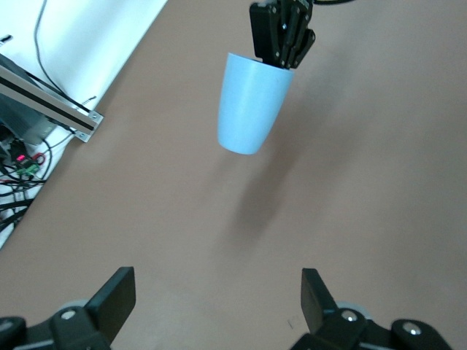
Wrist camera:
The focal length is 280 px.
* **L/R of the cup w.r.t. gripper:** Right.
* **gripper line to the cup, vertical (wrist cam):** 15.0 cm up.
